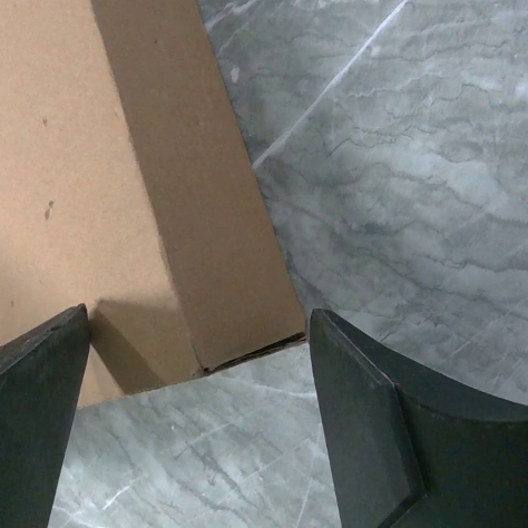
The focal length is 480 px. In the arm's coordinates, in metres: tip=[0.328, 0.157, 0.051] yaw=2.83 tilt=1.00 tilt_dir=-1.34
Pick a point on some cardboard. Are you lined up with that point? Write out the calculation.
Cardboard: pixel (70, 188)
Going straight down, the gripper lands at: (200, 319)
Error right in the image ≈ -0.034 m
Error up in the image ≈ 0.041 m
Image right, in the arm's axes = (cos(yaw), sin(yaw)) = (cos(2.83), sin(2.83)) = (-0.952, 0.307)
Image up, in the arm's axes = (-sin(yaw), cos(yaw)) = (-0.307, -0.952)
Move = error right × image right + error up × image up = -0.034 × (-0.952, 0.307) + 0.041 × (-0.307, -0.952) = (0.020, -0.049) m
New position = tip + move = (0.328, 0.157) + (0.020, -0.049) = (0.348, 0.108) m
Distance to move = √(0.020² + (-0.049)²) = 0.053 m
Lined up (within 0.02 m)? 0.053 ≥ 0.02, so no
